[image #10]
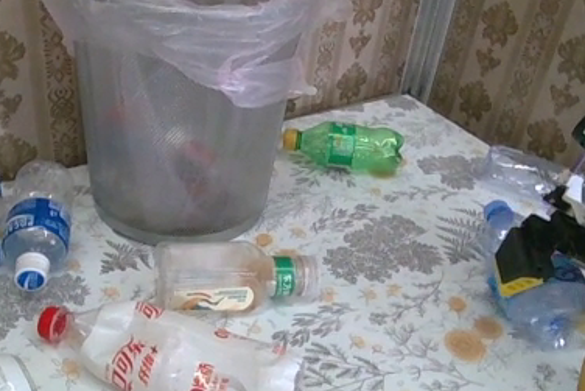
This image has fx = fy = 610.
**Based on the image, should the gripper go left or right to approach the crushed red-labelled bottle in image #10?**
left

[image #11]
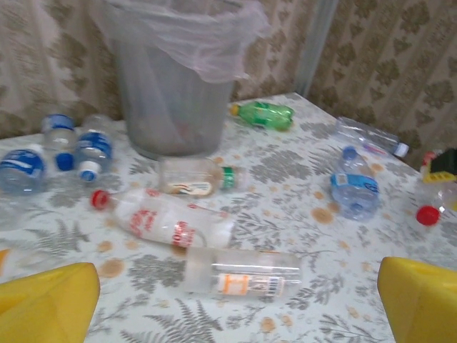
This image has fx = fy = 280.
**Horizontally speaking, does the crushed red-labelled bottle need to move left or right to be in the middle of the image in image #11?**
right

